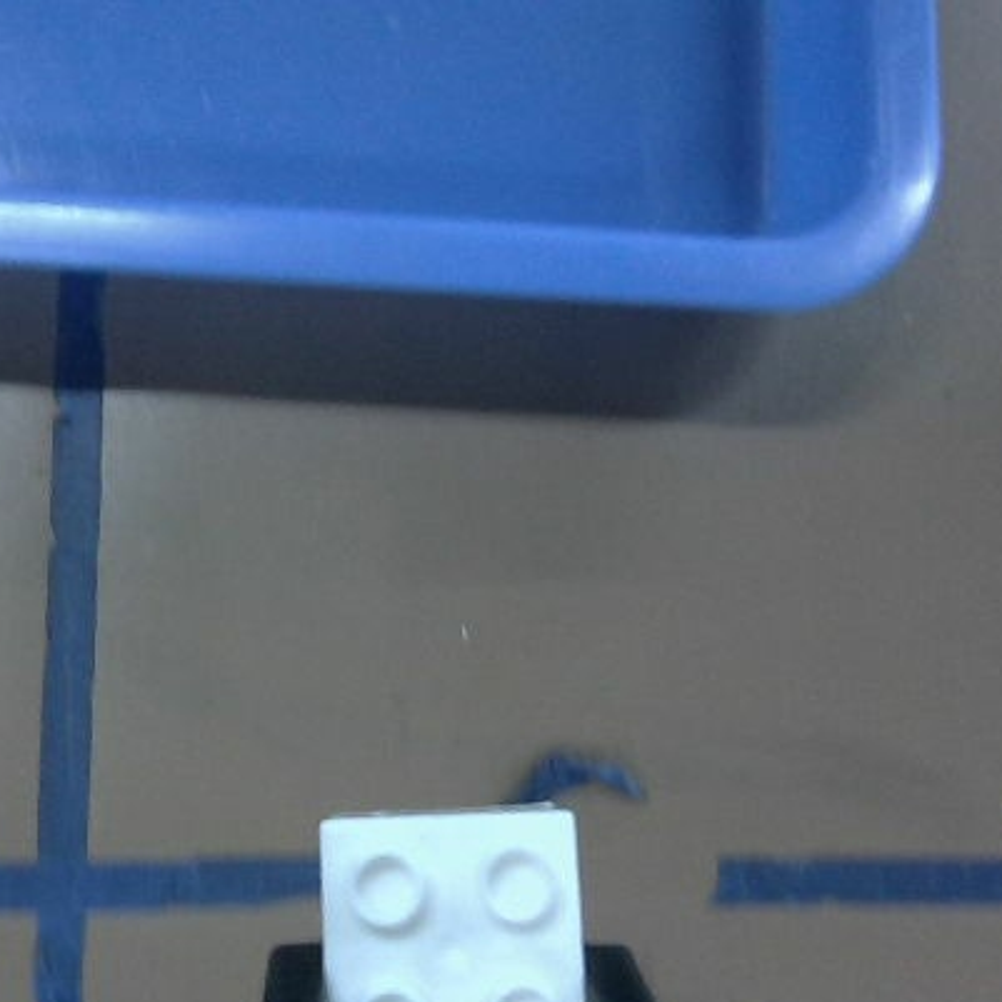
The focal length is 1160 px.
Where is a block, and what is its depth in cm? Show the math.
Position in the image: (451, 910)
Endpoints: (326, 953), (581, 942)
Apparent size = sqrt((581 - 326)^2 + (953 - 942)^2) = 255 px
Physical size: about 3.0 cm
Distance from the camera = focal length * physical size / apparent size = 1160 * 3.0 / 255 = 13.6 cm
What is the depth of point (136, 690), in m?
0.239
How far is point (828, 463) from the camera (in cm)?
25.7
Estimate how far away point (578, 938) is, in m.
0.138
